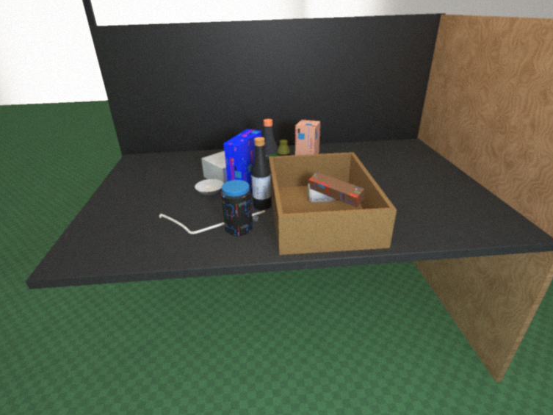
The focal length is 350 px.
* **camera range to the bottle @ [261, 177]:** 107.4cm
* **point-to-point distance the spot at [469, 87]–the bowl @ [209, 186]:** 102.1cm
* **range to the spot at [375, 240]:** 93.1cm
* **farther object (the spot at [253, 299] | the bowl @ [209, 186]):** the spot at [253, 299]
